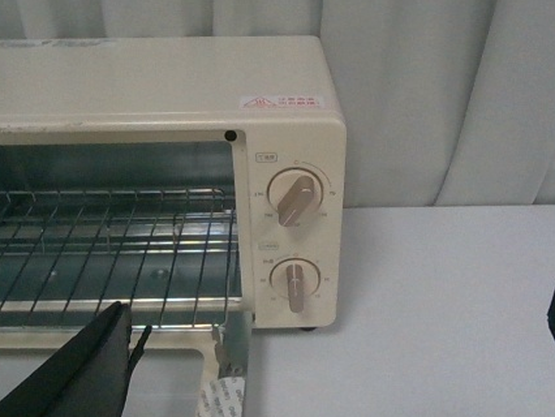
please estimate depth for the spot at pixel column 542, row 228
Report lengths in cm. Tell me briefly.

Roughly 56 centimeters from the viewpoint.

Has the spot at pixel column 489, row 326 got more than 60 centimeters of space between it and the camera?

no

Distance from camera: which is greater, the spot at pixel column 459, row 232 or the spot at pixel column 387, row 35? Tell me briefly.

That would be the spot at pixel column 459, row 232.

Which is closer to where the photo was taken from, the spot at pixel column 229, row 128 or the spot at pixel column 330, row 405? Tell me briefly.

I'd say the spot at pixel column 229, row 128.

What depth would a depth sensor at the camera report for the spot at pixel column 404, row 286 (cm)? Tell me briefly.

Close to 49 centimeters.

